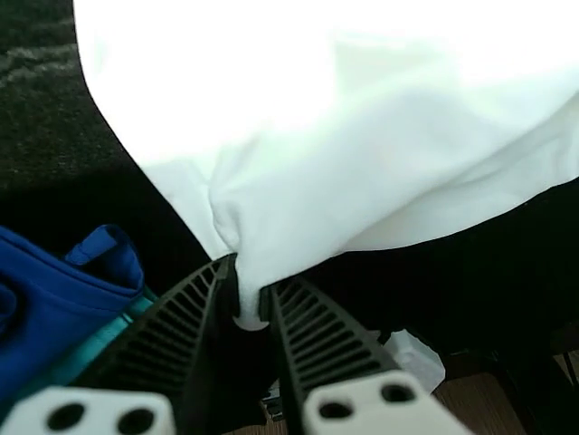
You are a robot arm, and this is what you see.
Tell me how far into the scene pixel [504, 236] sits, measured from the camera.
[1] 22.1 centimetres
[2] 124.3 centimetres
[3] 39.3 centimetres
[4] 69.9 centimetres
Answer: 1
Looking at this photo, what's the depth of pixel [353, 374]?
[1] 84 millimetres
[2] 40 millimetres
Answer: 1
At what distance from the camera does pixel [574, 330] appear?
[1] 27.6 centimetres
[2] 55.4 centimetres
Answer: 1
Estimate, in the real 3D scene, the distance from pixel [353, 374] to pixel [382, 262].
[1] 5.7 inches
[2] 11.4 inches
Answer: 1
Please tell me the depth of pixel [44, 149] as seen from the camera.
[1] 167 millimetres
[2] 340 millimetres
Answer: 1
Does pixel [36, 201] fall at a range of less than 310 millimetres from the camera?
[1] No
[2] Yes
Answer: 2
